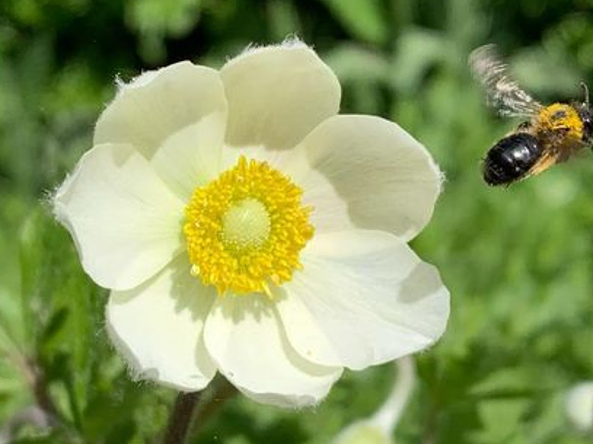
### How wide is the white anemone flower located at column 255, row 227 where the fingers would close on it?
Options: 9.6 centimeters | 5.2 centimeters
5.2 centimeters

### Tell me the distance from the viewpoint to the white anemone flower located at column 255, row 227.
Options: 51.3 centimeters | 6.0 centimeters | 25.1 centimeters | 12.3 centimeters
25.1 centimeters

